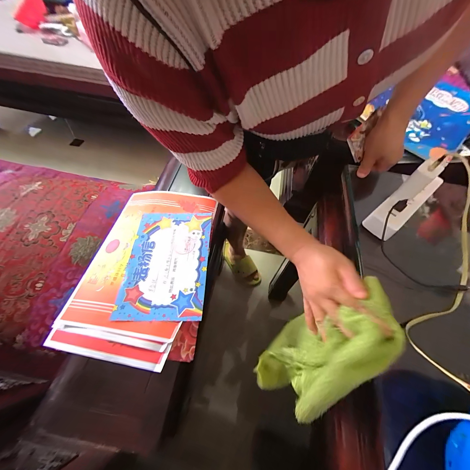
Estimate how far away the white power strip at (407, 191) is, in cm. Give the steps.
Edges: (371, 234), (448, 157)
Actual span ≈ 16.7 cm
Span in pixels = sqrt((448 - 371)^2 + (234 - 157)^2) = 109 px
Focal length ≈ 220 px
Depth = focal length * actual span / span in pixels = 220 * 16.7 / 109 = 33.7 cm
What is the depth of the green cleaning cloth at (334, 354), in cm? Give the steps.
Edges: (258, 386), (387, 296)
Actual span ≈ 20.8 cm
Span in pixels = sqrt((387 - 258)^2 + (386 - 296)^2) = 157 px
Depth = focal length * actual span / span in pixels = 220 * 20.8 / 157 = 29.1 cm
